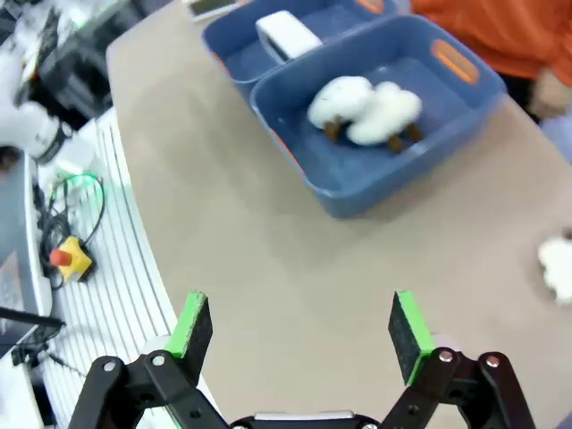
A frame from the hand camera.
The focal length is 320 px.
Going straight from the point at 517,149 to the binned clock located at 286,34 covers 376 mm.
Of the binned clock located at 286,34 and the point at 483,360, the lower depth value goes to the point at 483,360.
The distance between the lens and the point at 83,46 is 1353 mm.
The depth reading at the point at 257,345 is 377 mm.
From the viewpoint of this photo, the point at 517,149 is 372 mm away.
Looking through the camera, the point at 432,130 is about 407 mm away.
